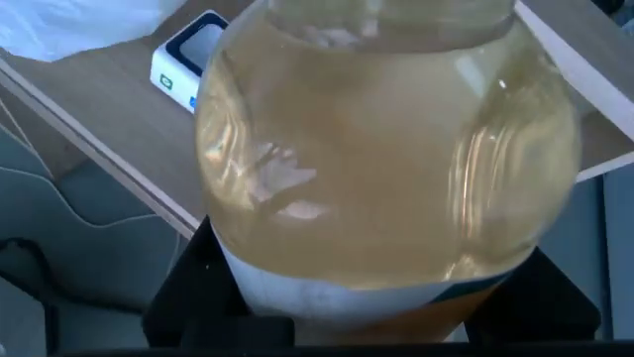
### how far between point column 123, row 235 and point column 142, row 280
Use m.
0.134 metres

### Judging from the image, how far is point column 106, row 227 from point column 37, row 293? Use m.
0.203 metres

### Q: distance between point column 131, row 296 and point column 43, row 305? Use m.
0.183 metres

### When you look at this photo, can you tell me which of the two, point column 131, row 296 or point column 129, row 177, is positioned farther away from the camera that took it?
Point column 131, row 296

### Estimate the distance from the camera to point column 123, row 235. Use m.
0.878 metres

### Guess how far point column 142, row 280 is from the lens. Use m.
0.857 metres

### In terms of distance from the camera, does point column 106, row 227 exceed point column 43, row 305?
Yes

